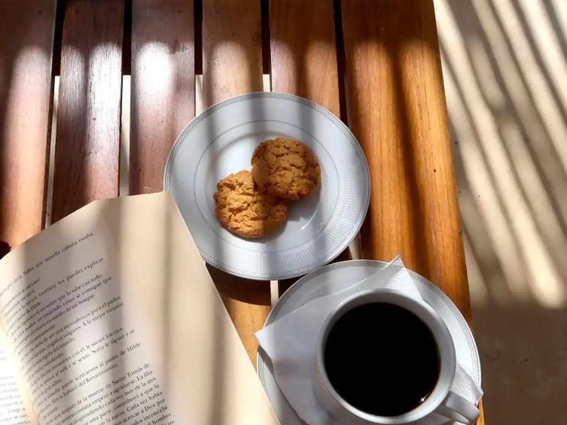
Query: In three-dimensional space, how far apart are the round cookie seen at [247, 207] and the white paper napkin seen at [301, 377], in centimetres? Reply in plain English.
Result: distance from the round cookie seen at [247, 207] to the white paper napkin seen at [301, 377] is roughly 12.3 cm
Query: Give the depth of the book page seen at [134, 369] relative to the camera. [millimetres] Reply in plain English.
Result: Measured from the camera, the book page seen at [134, 369] is 589 mm away.
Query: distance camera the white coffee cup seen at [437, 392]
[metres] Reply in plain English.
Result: The estimated depth of the white coffee cup seen at [437, 392] from the camera is 0.569 m.
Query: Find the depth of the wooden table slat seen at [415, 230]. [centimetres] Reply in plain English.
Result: The wooden table slat seen at [415, 230] has a depth from the camera of 66.9 cm.
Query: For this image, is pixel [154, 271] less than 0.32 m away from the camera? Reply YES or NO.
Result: NO
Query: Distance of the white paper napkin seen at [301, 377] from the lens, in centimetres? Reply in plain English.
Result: The white paper napkin seen at [301, 377] lies at roughly 61.5 cm from the camera.
